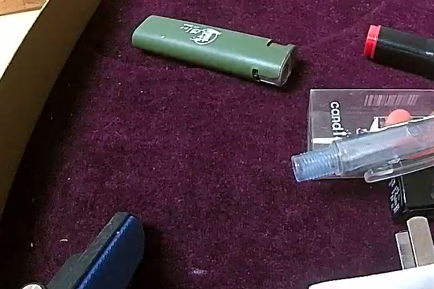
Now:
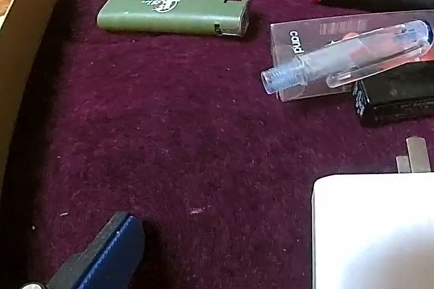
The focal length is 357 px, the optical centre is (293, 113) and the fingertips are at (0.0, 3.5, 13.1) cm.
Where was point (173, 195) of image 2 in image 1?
[177, 250]
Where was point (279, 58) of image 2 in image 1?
[314, 126]
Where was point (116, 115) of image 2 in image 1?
[135, 148]
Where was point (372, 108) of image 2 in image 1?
[407, 210]
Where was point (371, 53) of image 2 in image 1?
[418, 144]
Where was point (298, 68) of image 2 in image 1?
[334, 157]
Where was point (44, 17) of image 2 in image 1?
[81, 21]
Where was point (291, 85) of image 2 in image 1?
[324, 174]
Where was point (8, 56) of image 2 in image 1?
[37, 57]
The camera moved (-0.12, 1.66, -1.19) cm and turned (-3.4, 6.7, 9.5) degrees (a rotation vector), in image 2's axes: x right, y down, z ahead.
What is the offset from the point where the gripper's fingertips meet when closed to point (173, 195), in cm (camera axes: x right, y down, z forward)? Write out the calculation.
Match in image 1: (177, 250)
Lens distortion: too large to triangulate
Estimated depth ≈ 11.5 cm
Right of the camera ≈ -4.1 cm
Down from the camera ≈ 2.8 cm
From the fingertips = (right, down, depth) - fingertips = (-4.1, 2.8, 11.5) - (0.0, 3.5, 13.1) = (-4.1, -0.7, -1.6) cm
Would closing now pinch that exact spot? maybe
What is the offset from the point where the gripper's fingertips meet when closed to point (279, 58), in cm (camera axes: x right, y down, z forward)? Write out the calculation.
Match in image 1: (314, 126)
Lens distortion: small
With the camera's turn undone = (314, 126) rotated by (3.4, -6.7, -9.5) degrees = (272, 105)
Parallax in y = 105 - 58 = 47 px
Pixels from centre = 105 - 113 = -8 px
Depth = (focal length · move down - pixels from centre · move ahead) / parallax = (357 · 1.66 - (-8) · (-1.19)) / 47 = (592.62 - 9.52) / 47 = 583.1 / 47 = 12.4 cm
Right of the camera = (x - centre x) · depth / focal length = (279 - 293) · 12.4 / 357 = -0.5 cm
Down from the camera = (y - centre y) · depth / focal length = (58 - 113) · 12.4 / 357 = -1.9 cm
From the fingertips = (right, down, depth) - fingertips = (-0.5, -1.9, 12.4) - (0.0, 3.5, 13.1) = (-0.5, -5.4, -0.7) cm
Would closing now pinch that exact spot? no
